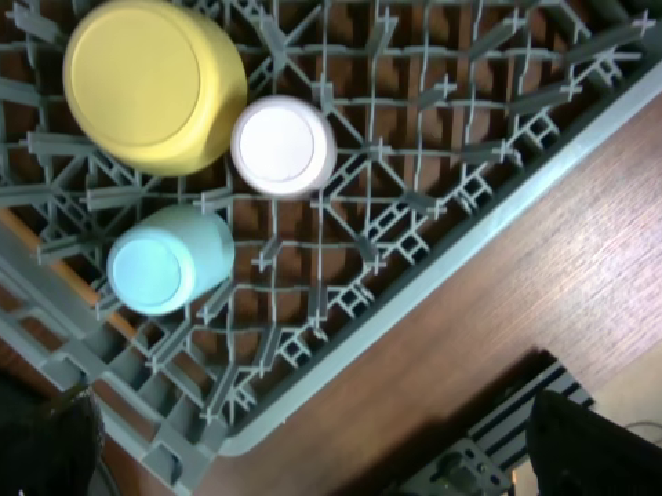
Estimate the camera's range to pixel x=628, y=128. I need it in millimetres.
368 mm
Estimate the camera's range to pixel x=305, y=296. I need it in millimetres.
384 mm
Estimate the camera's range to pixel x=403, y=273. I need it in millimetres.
375 mm
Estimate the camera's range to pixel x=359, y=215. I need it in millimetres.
368 mm
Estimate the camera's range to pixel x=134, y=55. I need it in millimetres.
265 mm
